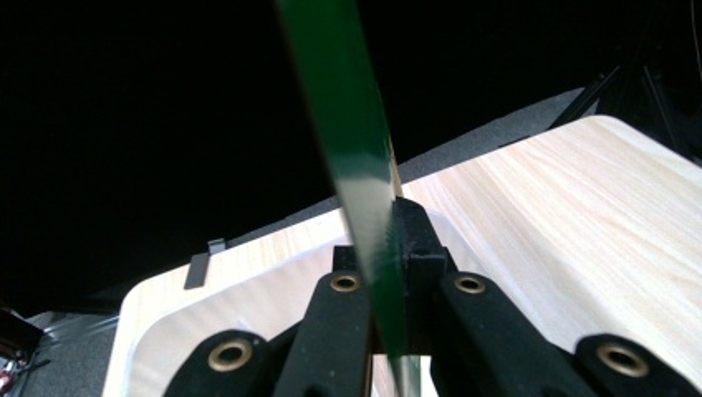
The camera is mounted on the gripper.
Operator: If you stretched a string from the spot at (28, 65) straight to the spot at (111, 318), how long would it be?
[A] 1347 millimetres
[B] 323 millimetres
[C] 520 millimetres
[D] 837 millimetres
Robot: [D]
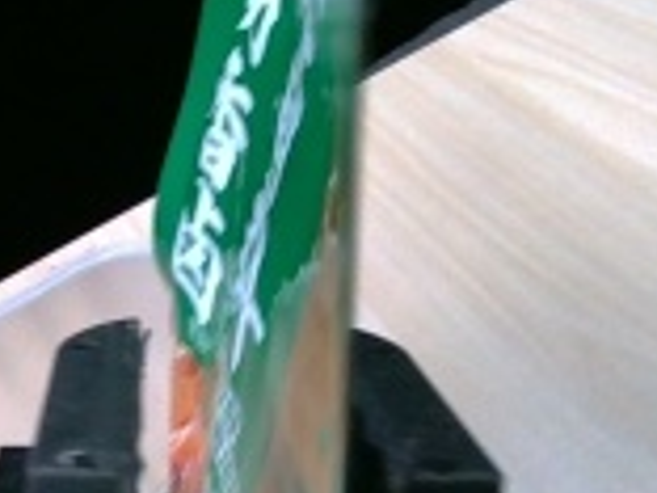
Operator: If you stretched a string from the spot at (419, 339) straight to the spot at (120, 52), how long would it be?
[A] 505 millimetres
[B] 710 millimetres
Robot: [B]
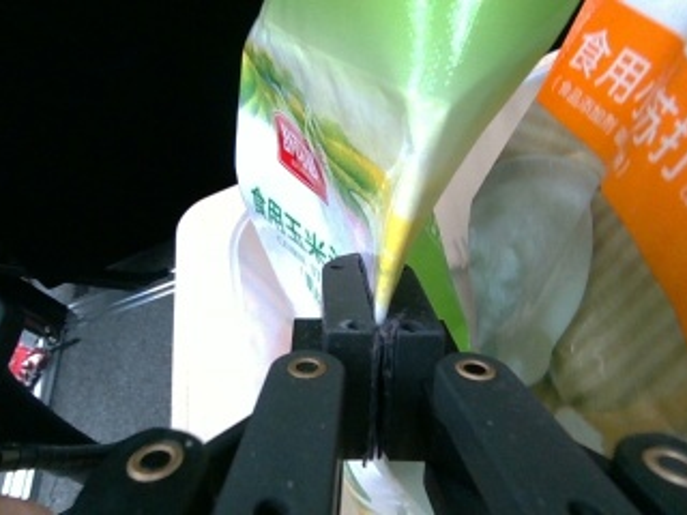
Operator: If you stretched a string from the spot at (104, 391) straight to the spot at (393, 374), how long would it be?
[A] 558 millimetres
[B] 825 millimetres
[C] 377 millimetres
[D] 1219 millimetres
Robot: [D]
